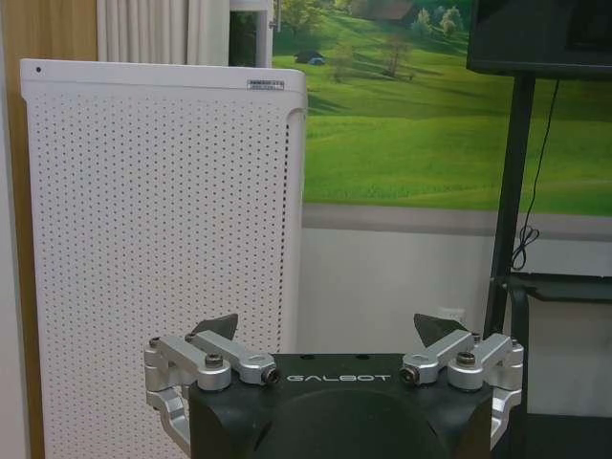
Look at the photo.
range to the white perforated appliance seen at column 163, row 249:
77.0 centimeters
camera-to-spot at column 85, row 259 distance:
78.0 centimeters
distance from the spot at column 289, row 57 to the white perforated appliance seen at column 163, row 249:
77.8 centimeters
